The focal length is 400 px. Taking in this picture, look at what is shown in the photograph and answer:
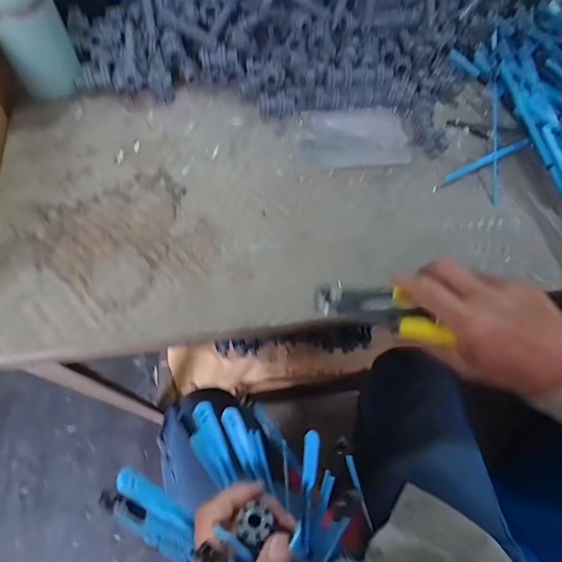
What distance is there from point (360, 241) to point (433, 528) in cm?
33.5

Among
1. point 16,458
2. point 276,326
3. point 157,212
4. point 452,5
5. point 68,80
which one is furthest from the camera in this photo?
point 16,458

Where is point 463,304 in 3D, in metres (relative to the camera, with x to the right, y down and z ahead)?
(0.125, 0.016, 0.273)

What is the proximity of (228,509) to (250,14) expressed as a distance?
1.580 ft

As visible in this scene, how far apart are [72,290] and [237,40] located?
1.027 feet

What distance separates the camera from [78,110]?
0.434 metres

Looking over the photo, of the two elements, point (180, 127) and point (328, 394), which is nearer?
point (180, 127)

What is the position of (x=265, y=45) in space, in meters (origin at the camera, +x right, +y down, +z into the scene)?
(-0.018, -0.270, 0.454)

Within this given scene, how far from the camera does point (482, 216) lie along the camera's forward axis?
1.322ft

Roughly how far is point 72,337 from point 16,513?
0.868m

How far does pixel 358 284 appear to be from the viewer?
356 mm

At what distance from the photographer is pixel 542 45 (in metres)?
0.456

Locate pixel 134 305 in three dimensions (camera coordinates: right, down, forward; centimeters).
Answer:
(-12.6, 2.1, 34.1)

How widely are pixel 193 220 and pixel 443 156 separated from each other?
274 millimetres

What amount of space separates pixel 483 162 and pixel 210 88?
1.029ft

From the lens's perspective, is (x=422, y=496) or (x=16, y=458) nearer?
(x=422, y=496)

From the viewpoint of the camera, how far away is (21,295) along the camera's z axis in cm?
33.8

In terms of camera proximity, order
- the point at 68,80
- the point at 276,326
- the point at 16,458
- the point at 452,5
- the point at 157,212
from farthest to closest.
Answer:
1. the point at 16,458
2. the point at 452,5
3. the point at 68,80
4. the point at 157,212
5. the point at 276,326

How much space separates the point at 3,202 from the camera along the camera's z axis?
0.376 meters

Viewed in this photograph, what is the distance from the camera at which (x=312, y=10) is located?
0.427 metres

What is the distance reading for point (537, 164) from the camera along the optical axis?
423 millimetres

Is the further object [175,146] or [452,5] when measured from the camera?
[452,5]

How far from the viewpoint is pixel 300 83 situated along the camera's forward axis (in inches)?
16.82
